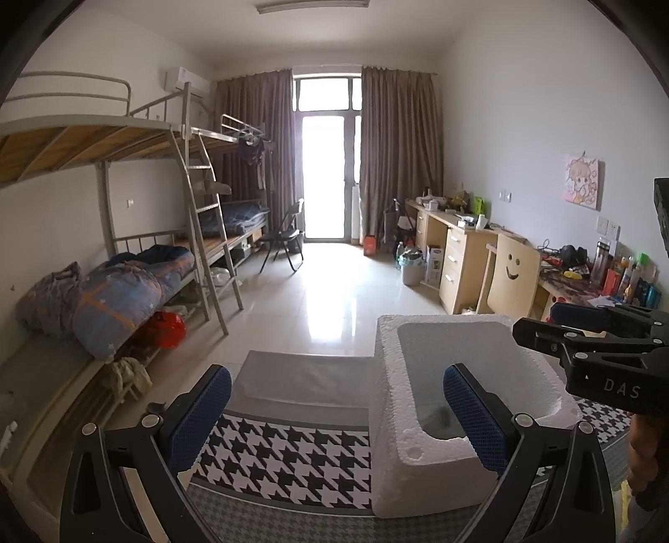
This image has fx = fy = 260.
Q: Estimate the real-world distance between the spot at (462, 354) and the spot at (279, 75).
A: 400cm
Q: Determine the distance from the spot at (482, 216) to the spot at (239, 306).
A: 205cm
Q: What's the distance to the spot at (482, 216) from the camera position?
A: 161cm
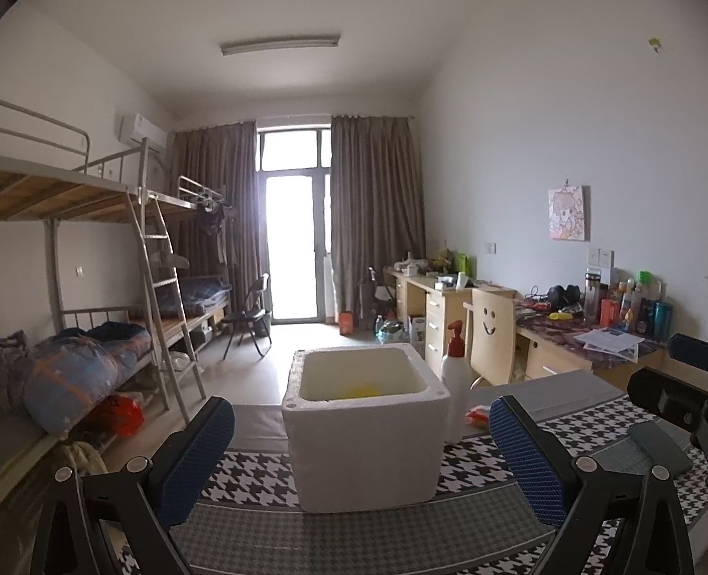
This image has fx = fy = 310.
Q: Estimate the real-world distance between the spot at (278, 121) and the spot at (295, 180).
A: 85cm
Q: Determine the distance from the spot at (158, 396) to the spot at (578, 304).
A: 273cm
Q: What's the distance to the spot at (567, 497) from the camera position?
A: 5cm
